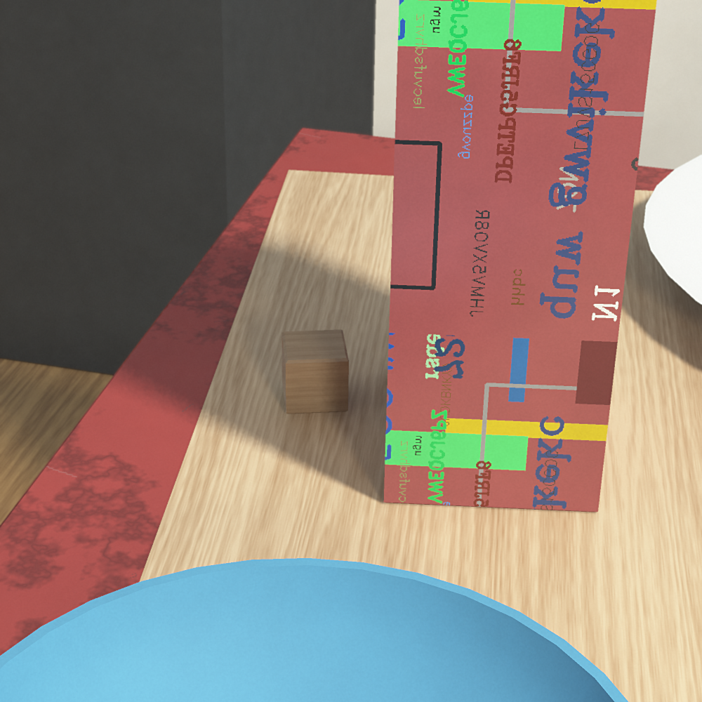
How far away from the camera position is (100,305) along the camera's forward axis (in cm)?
178.0

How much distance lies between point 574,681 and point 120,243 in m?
1.410

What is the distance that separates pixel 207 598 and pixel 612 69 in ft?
0.571

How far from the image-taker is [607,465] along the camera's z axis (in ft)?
1.672

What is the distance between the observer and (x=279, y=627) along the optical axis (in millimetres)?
402

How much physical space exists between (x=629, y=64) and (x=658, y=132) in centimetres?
52.3

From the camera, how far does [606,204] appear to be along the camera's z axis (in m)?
0.434

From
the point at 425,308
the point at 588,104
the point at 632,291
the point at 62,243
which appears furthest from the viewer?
the point at 62,243

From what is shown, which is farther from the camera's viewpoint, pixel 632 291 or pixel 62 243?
pixel 62 243

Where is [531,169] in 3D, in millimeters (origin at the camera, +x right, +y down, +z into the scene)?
(50, -50, 430)

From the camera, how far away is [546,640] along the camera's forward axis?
1.240 ft

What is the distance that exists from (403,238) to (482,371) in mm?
49

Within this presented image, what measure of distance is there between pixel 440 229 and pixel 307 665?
0.416 ft

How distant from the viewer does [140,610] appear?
0.392 m

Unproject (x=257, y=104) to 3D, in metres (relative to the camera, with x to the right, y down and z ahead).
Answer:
(-0.103, -0.273, 1.735)

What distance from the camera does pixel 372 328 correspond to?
1.924 feet

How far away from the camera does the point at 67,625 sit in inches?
14.98

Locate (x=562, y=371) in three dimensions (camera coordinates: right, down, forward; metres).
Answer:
(0.062, 0.006, 0.462)

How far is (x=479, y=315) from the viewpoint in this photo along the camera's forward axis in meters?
0.454

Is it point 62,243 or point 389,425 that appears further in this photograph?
point 62,243

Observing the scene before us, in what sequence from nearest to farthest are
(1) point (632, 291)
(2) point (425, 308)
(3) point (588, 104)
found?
(3) point (588, 104)
(2) point (425, 308)
(1) point (632, 291)

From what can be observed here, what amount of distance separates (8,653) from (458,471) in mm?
163
